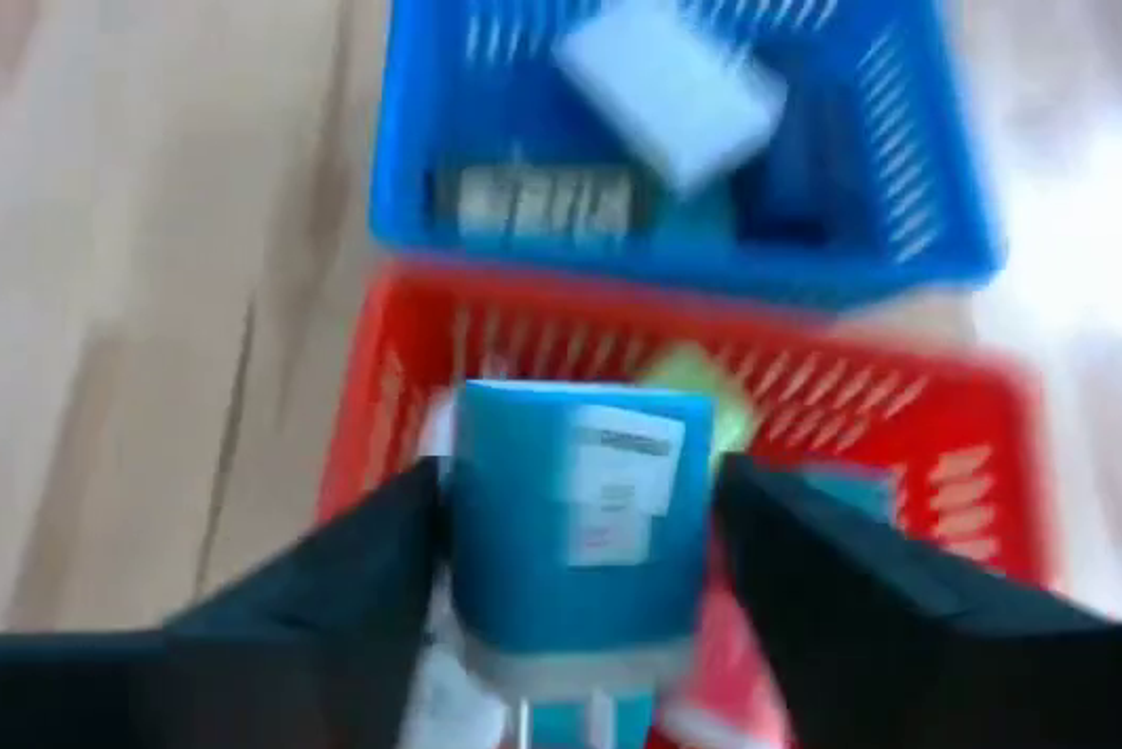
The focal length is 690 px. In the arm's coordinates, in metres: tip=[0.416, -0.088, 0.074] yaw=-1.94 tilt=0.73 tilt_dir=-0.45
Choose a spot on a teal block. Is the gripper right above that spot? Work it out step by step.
Teal block: at (581, 501)
Where the gripper would land: (595, 492)
Offset right in the image ≈ -0.005 m
Offset up in the image ≈ -0.006 m
Image right, in the arm's axes = (cos(yaw), sin(yaw)) = (cos(-1.94), sin(-1.94)) = (-0.361, -0.933)
Image up, in the arm's axes = (-sin(yaw), cos(yaw)) = (0.933, -0.361)
Move = offset right × image right + offset up × image up = -0.005 × (-0.361, -0.933) + (-0.006) × (0.933, -0.361) = (-0.004, 0.007) m
Goal = tip + move = (0.416, -0.088) + (-0.004, 0.007) = (0.412, -0.081) m
Length of the move = √((-0.004)² + 0.007²) = 0.008 m
Lined up (within 0.02 m)? 0.008 < 0.02, so yes
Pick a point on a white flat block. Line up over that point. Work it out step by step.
White flat block: at (671, 87)
Where the gripper would land: (595, 492)
Offset right in the image ≈ 0.030 m
Offset up in the image ≈ 0.117 m
Image right, in the arm's axes = (cos(yaw), sin(yaw)) = (cos(-1.94), sin(-1.94)) = (-0.361, -0.933)
Image up, in the arm's axes = (-sin(yaw), cos(yaw)) = (0.933, -0.361)
Move = offset right × image right + offset up × image up = 0.030 × (-0.361, -0.933) + 0.117 × (0.933, -0.361) = (0.098, -0.070) m
Goal = tip + move = (0.416, -0.088) + (0.098, -0.070) = (0.514, -0.158) m
Length of the move = √(0.098² + (-0.070)²) = 0.120 m
Lined up before moving (within 0.02 m)? 0.120 ≥ 0.02, so no
